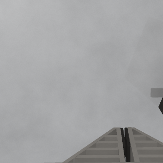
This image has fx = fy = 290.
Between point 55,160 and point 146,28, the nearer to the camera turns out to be point 146,28.
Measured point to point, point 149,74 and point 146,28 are 0.056 meters apart.
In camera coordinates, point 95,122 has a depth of 0.366 meters.
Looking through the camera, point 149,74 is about 0.346 meters away.
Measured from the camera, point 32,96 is 0.361 meters away.
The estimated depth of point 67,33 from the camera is 0.338 meters.
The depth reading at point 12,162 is 0.387 meters.
